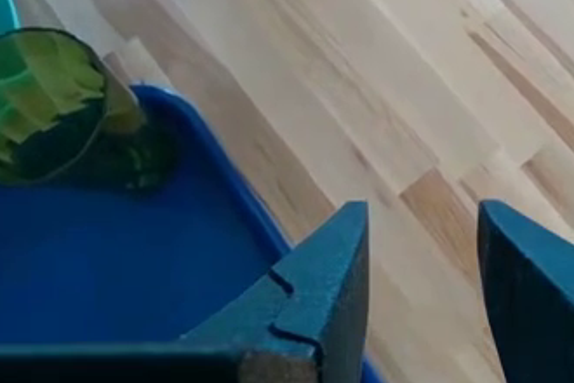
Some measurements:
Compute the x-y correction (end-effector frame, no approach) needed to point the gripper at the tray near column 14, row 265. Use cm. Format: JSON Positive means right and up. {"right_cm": -29, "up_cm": -20}
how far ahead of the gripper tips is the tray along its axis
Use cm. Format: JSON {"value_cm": 28}
